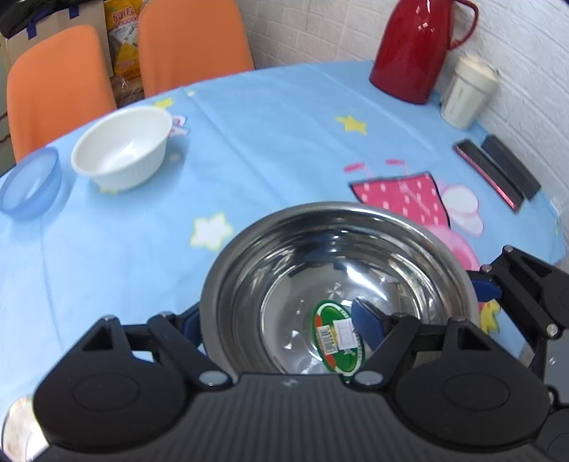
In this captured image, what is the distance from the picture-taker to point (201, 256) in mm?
213

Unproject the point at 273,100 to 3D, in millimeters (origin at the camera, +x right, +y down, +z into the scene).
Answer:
(-31, -209, 370)

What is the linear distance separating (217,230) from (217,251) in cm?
2.1

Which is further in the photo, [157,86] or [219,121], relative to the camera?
[157,86]

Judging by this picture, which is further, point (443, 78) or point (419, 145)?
point (443, 78)

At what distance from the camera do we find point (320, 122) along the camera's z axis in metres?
0.350

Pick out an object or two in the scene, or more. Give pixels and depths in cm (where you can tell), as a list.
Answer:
- white bowl (121,148): 26.1 cm
- clear blue bowl (30,183)
- red thermos (415,46): 36.5 cm
- white cup (468,92): 36.4 cm
- steel bowl (338,277): 16.3 cm
- round table (270,142): 30.8 cm

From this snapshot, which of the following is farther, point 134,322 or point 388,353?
point 134,322

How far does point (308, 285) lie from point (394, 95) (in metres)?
0.474

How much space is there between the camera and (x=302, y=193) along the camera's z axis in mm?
267

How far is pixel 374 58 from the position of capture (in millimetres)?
569

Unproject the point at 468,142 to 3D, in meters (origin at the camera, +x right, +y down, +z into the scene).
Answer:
(0.328, -0.176, 0.394)

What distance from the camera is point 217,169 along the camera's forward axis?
10.68 inches

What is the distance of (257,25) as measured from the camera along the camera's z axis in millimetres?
852

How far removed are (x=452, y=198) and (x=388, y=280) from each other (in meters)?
0.222

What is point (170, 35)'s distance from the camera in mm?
582

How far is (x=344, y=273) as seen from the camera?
0.539ft

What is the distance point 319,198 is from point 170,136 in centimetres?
20.7
